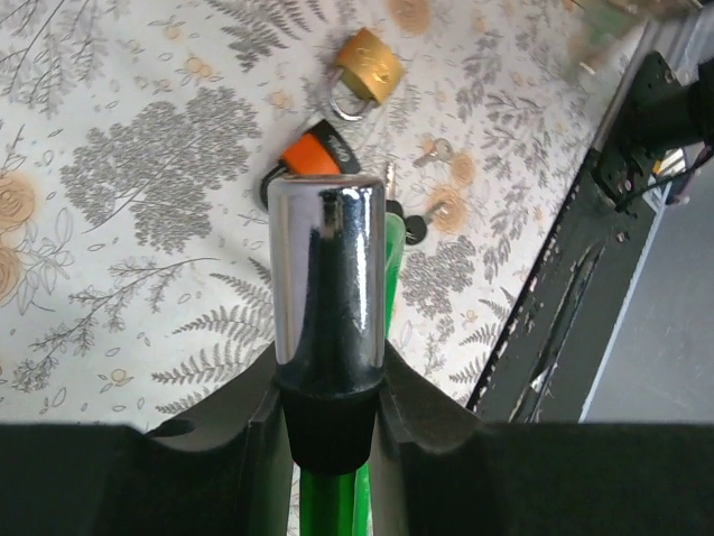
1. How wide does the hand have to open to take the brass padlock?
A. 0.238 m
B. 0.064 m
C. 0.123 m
B
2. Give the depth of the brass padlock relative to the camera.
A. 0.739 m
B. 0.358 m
B
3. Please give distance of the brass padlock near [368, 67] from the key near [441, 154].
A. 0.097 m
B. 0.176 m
A
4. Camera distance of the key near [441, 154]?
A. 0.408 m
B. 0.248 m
A
